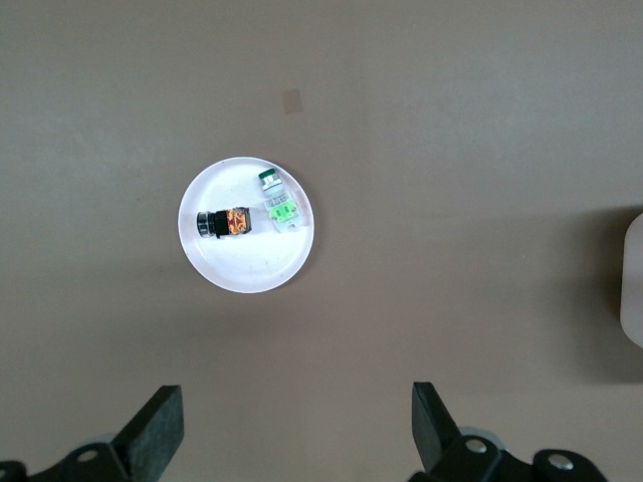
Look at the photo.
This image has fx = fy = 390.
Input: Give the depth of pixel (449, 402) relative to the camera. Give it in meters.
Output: The distance from the camera to pixel (449, 402) is 0.576 meters.
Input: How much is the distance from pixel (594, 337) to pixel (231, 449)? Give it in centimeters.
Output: The segment joining pixel (594, 337) and pixel (231, 449) has a length of 56.5 centimeters.
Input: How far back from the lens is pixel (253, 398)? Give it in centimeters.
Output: Pixel (253, 398) appears at a camera distance of 58.7 centimeters.
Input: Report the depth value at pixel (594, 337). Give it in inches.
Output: Pixel (594, 337) has a depth from the camera of 21.7 inches.
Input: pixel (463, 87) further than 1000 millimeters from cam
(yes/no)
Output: No
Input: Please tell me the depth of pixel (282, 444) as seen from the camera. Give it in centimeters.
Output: Looking through the camera, pixel (282, 444) is about 59.8 centimeters away.
